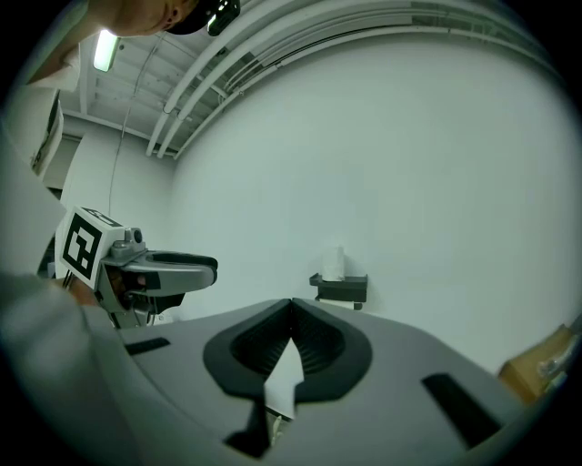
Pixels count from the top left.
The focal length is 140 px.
Prompt: Tell me the distance from the viewpoint to point 219,119. I need it in m. Leave out the unit.
Response: 1.038

Prompt: Tell me the distance from the viewpoint to point 303,139. I need it in m. Leave out the unit.
Response: 0.541

Prompt: Tell me the distance from the viewpoint to point 226,304. I need it in m. Leave out the unit.
Response: 0.694

Prompt: Tell me the distance from the viewpoint to point 414,208. I need it in m. Leave out the unit.
Response: 0.328

Prompt: Tell me the distance from the viewpoint to point 299,134. I need it in m. Leave out the unit.
Response: 0.553

Prompt: Tell me the distance from the viewpoint to point 310,209. I need it in m. Leave out the unit.
Response: 0.497

Prompt: camera to point 311,263 distance pls
I need it in m. Leave out the unit.
Response: 0.476

Prompt: Judging from the image, how far is point 311,263 from point 226,304 (m)? Leave out the unit.
Response: 0.581

